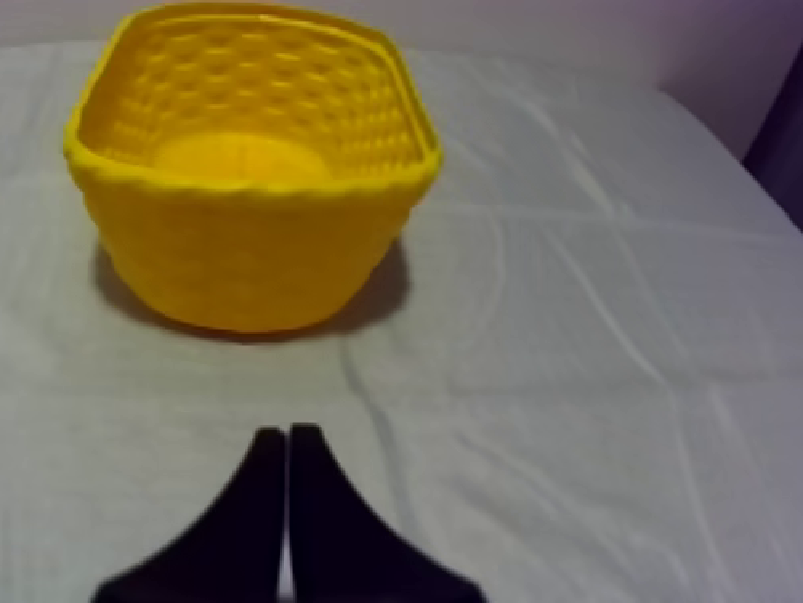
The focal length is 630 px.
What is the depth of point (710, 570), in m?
0.27
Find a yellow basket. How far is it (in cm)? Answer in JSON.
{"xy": [254, 156], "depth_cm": 45.1}
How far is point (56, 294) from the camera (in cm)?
33.9
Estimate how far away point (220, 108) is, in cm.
44.8
